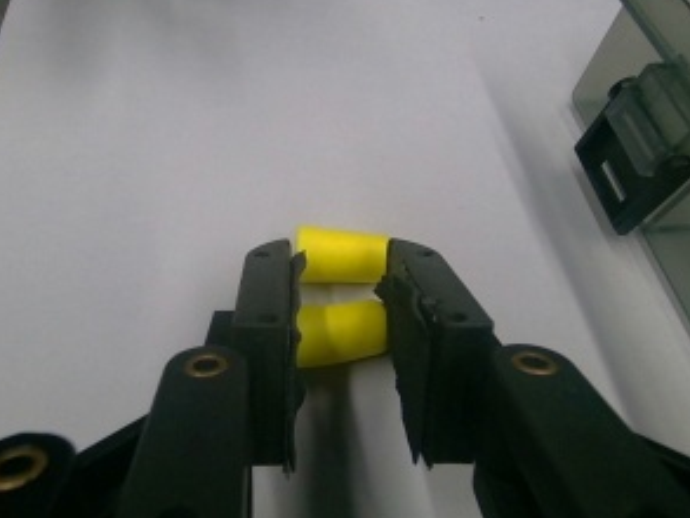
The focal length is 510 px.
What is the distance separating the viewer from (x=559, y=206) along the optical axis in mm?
138

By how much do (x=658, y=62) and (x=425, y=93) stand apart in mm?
59

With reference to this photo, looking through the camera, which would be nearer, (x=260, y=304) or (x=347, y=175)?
(x=260, y=304)

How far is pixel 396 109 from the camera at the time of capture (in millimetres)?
153

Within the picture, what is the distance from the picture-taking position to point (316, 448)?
3.94 inches

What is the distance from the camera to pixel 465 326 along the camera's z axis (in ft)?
0.234

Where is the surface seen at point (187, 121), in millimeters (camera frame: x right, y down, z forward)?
(-46, -40, 143)

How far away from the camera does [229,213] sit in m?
0.128

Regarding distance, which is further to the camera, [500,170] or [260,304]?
[500,170]

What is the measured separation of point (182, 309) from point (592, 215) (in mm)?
105

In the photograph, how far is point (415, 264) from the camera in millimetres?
89

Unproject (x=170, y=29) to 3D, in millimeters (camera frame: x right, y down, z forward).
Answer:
(-58, -77, 164)

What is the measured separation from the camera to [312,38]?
6.56 inches

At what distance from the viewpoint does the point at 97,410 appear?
0.100 metres

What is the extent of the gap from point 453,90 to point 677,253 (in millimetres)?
75

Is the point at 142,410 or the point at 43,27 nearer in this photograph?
the point at 142,410

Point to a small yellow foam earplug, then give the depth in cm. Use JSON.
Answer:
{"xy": [340, 330], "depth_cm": 9.0}

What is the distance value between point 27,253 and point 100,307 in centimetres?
2.5
